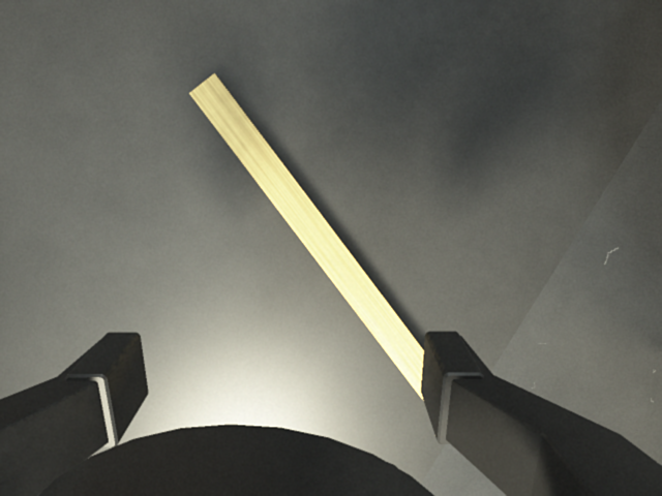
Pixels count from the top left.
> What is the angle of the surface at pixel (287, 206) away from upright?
About 90°
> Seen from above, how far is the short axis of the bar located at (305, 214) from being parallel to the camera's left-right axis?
About 35°
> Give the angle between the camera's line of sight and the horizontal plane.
About 84°
